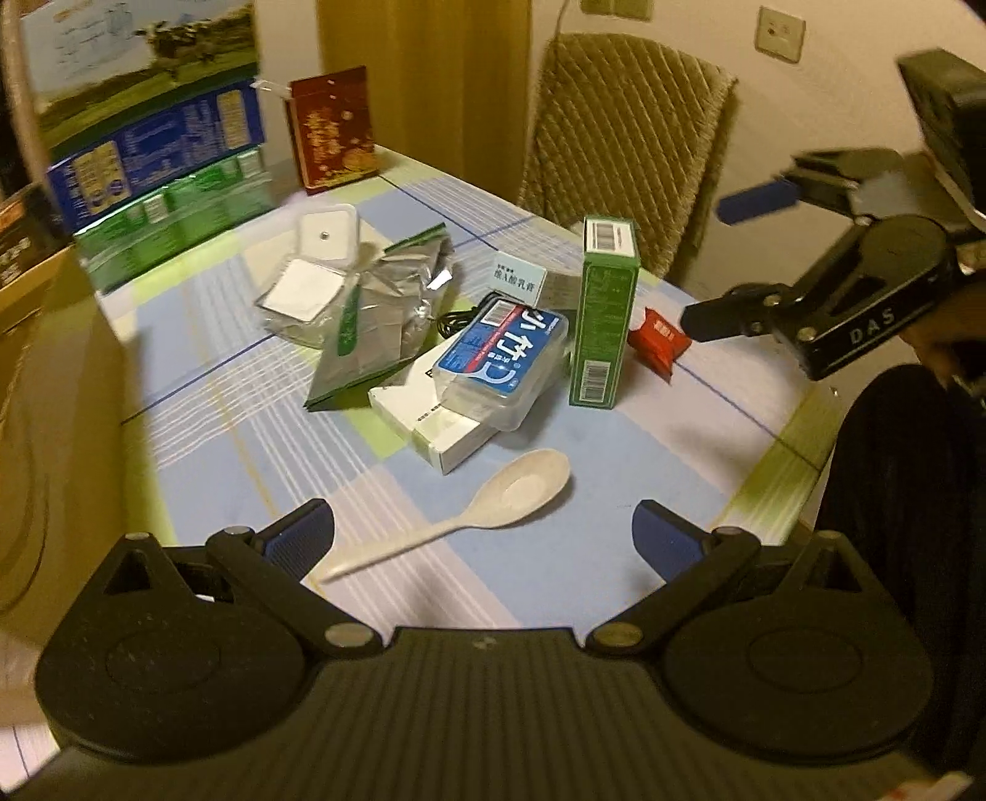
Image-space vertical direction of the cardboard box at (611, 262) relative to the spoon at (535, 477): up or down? up
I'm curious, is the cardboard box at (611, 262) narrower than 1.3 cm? nope
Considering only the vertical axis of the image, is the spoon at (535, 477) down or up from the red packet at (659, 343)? down
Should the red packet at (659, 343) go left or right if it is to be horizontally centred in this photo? left
